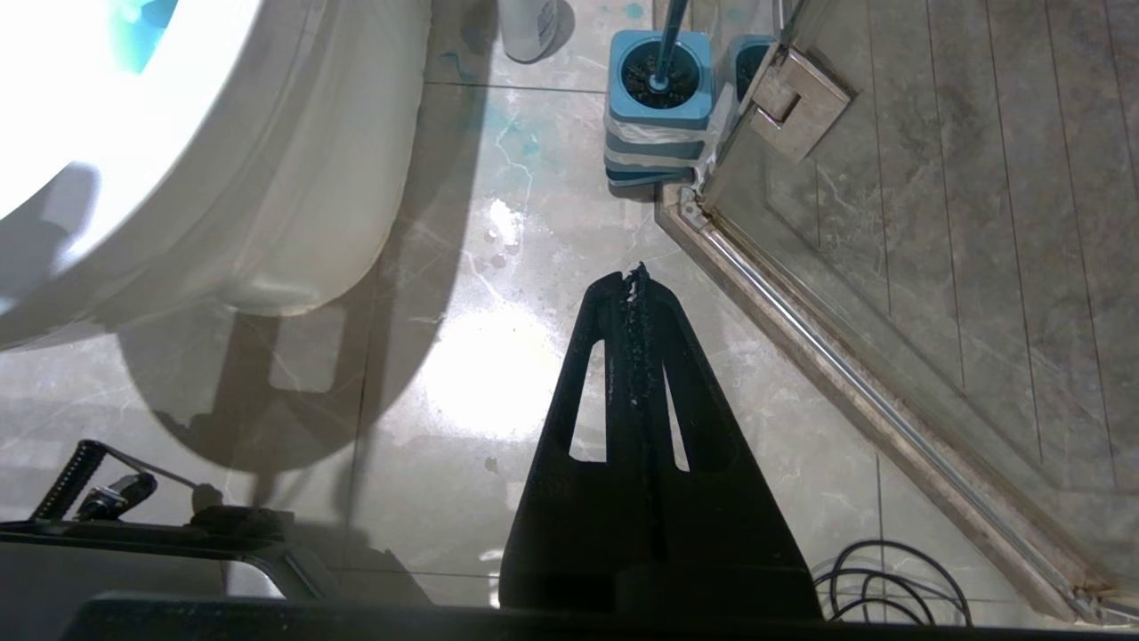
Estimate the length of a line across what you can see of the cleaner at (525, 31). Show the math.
Real size ≈ 7.4 cm
Edge pixels: (500, 31), (556, 31)
Apparent size = 556 - 500 = 56 px
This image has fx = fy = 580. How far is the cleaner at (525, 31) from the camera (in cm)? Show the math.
Depth = focal length × real size / apparent size = 580 × 7.4 / 56 = 76.6 cm
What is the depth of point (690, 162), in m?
0.64
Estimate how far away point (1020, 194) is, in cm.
34.2
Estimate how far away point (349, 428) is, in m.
0.66
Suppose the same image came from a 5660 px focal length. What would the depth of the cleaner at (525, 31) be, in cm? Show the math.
Depth = focal length × real size / apparent size = 5660 × 7.4 / 56 = 747.9 cm
